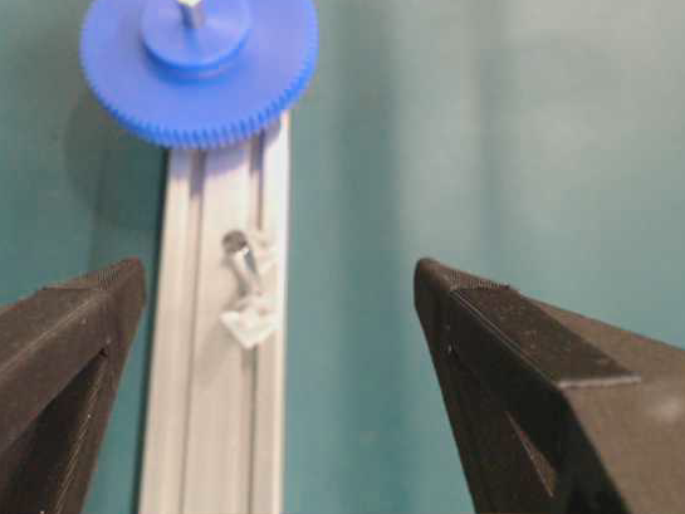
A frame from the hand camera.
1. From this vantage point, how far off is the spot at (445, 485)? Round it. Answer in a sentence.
The camera is 15 inches from the spot at (445, 485).
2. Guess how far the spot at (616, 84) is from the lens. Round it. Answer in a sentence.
I'd estimate 18 inches.
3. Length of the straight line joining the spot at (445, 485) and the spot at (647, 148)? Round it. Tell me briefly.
Estimated: 8 inches.
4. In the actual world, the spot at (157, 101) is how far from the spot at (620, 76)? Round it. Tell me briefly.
Best guess: 10 inches.
